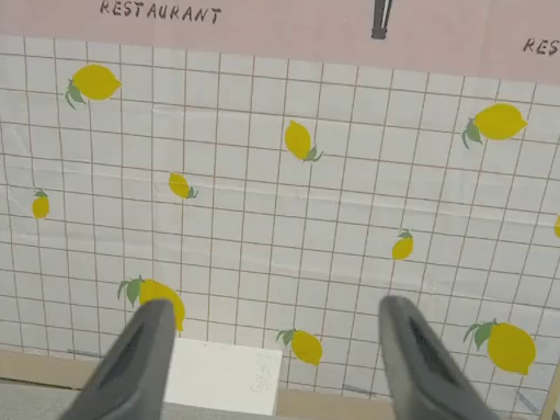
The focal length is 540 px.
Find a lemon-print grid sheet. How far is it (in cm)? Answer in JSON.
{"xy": [263, 234], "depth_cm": 86.0}
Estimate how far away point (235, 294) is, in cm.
90.6
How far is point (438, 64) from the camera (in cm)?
74.2
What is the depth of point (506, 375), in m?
0.893
